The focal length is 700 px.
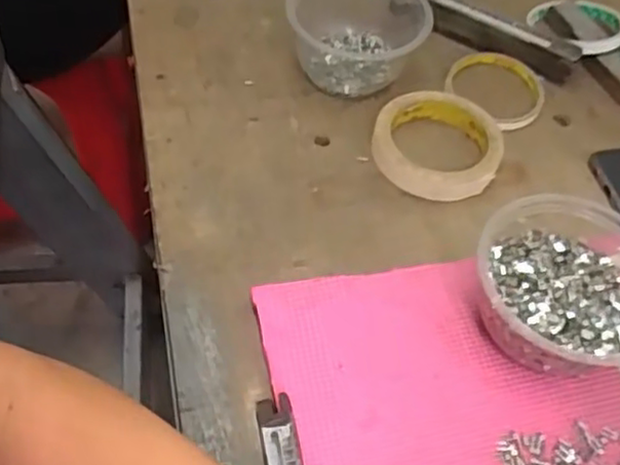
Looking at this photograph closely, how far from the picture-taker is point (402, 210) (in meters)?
0.529

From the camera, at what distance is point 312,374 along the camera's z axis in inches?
17.00

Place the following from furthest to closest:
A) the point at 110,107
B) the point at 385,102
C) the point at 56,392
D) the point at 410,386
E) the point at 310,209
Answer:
1. the point at 110,107
2. the point at 385,102
3. the point at 310,209
4. the point at 410,386
5. the point at 56,392

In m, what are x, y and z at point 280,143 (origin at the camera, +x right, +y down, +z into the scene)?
(-0.023, -0.071, 0.559)

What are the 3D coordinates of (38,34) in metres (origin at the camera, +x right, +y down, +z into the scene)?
(-0.348, -0.254, 0.890)

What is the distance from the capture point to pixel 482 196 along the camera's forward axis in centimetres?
54.1

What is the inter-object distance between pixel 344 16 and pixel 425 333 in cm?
29.7

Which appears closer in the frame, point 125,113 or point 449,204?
point 449,204

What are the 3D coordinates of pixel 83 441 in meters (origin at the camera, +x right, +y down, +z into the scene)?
(-0.110, 0.102, 0.333)

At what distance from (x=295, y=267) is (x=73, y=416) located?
0.649 ft

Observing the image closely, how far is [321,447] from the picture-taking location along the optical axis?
1.348 feet

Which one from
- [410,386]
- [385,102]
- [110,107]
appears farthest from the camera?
[110,107]

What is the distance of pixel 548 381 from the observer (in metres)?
0.444

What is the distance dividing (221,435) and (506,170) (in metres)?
0.300

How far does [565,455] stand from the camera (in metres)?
0.414

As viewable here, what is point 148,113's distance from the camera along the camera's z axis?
0.571 m

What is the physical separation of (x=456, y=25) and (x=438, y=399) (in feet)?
1.157

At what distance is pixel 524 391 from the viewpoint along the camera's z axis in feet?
1.438

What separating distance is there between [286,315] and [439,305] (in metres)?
0.102

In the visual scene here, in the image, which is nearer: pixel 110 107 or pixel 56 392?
pixel 56 392

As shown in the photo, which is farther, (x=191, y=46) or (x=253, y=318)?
(x=191, y=46)

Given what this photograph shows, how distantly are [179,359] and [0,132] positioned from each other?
435mm

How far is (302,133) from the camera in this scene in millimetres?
567
